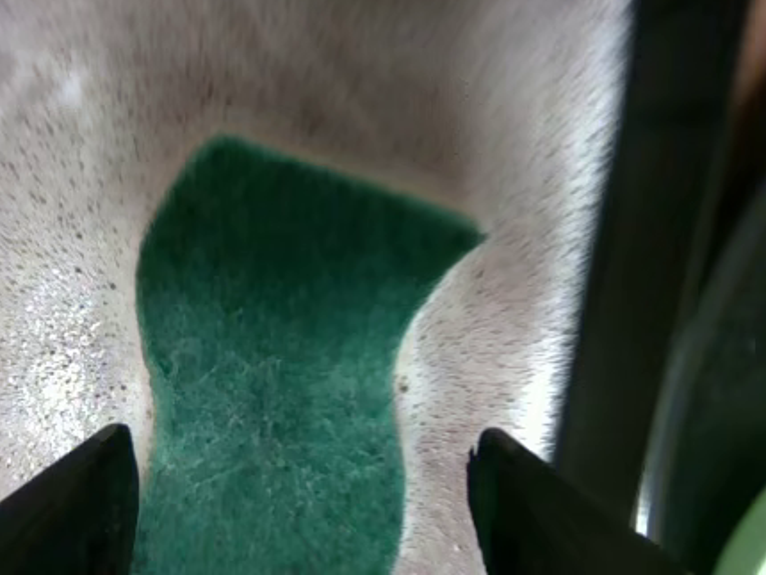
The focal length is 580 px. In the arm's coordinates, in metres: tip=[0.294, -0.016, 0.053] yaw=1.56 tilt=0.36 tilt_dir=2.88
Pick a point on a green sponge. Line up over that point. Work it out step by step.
Green sponge: pixel (296, 260)
Spot straight below the gripper: (284, 384)
Gap right in the image ~ 0.003 m
Gap up in the image ~ 0.029 m
Image right, in the arm's axes = (cos(yaw), sin(yaw)) = (cos(1.56), sin(1.56)) = (0.011, 1.000)
Image up, in the arm's axes = (-sin(yaw), cos(yaw)) = (-1.000, 0.011)
Move = gap right * image right + gap up * image up = 0.003 * (0.011, 1.000) + 0.029 * (-1.000, 0.011) = (-0.029, 0.003) m
Goal = tip + move = (0.294, -0.016) + (-0.029, 0.003) = (0.265, -0.013) m
Length of the move = sqrt((-0.029)**2 + 0.003**2) = 0.029 m
Already lined up (within 0.02 m)? 0.029 >= 0.02, so no
